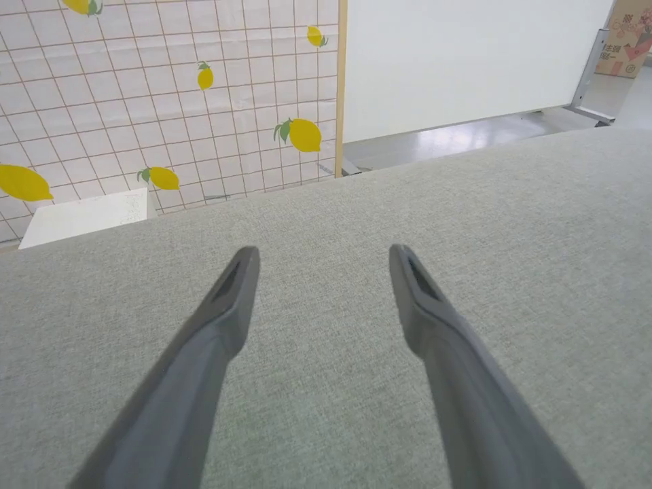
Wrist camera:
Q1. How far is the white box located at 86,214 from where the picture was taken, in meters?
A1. 0.637

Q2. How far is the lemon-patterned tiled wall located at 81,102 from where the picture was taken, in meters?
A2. 0.568

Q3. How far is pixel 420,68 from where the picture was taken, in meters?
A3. 0.986

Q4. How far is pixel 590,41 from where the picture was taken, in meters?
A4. 1.193

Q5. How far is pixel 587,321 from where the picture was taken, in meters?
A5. 0.178

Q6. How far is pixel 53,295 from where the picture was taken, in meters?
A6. 0.197

